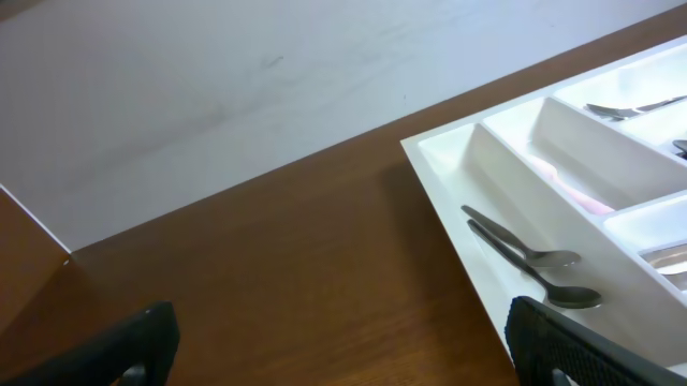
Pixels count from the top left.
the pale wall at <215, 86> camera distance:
0.56 m
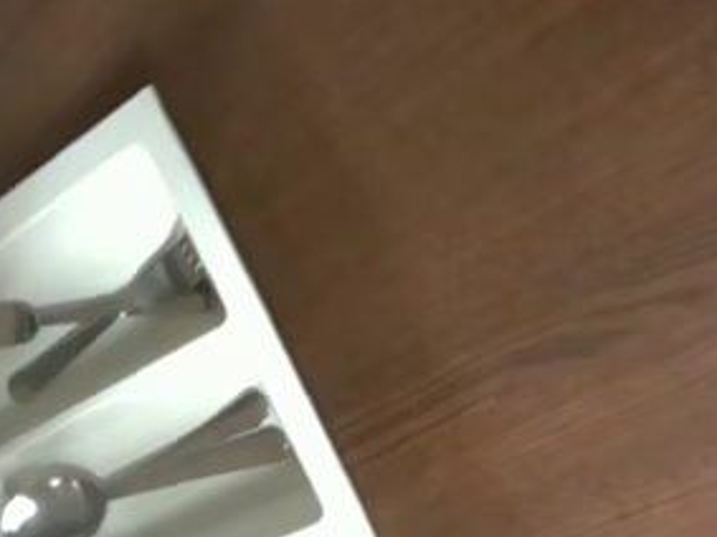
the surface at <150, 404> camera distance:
0.45 m
